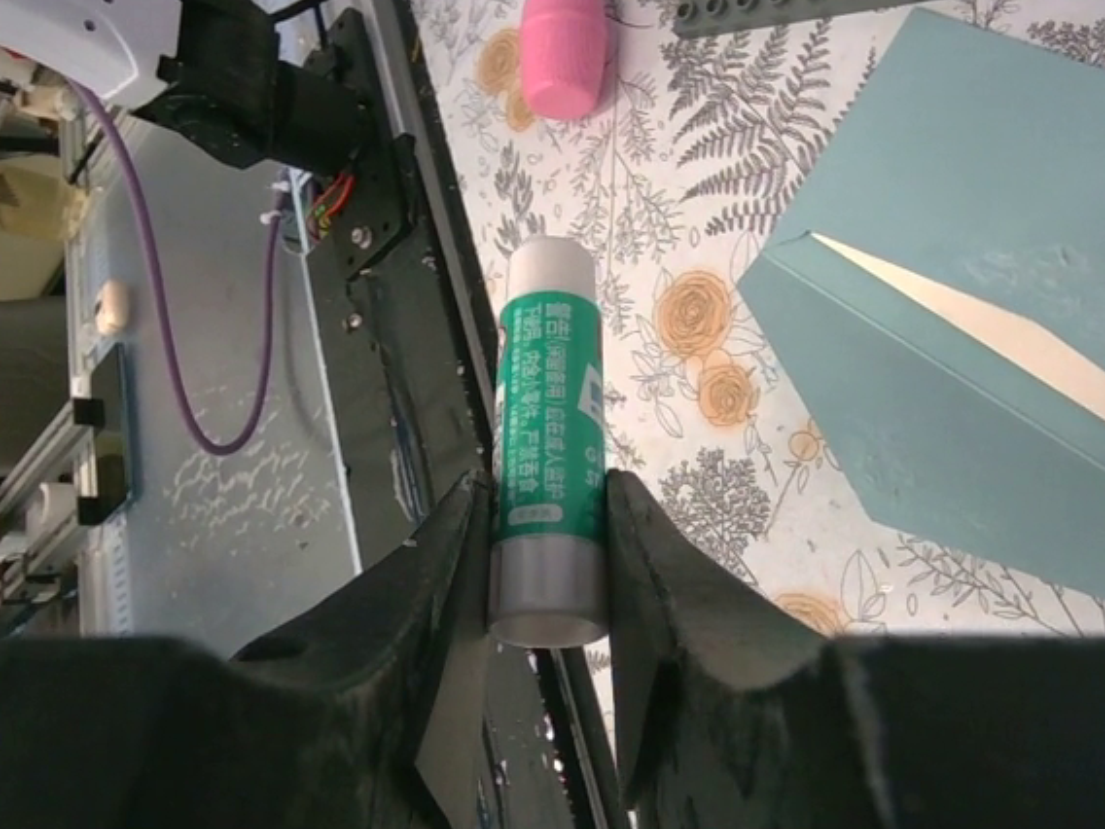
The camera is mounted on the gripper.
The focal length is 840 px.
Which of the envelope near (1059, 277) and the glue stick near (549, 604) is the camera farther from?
the envelope

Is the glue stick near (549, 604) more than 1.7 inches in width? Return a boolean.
false

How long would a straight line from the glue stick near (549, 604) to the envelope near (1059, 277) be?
243 millimeters

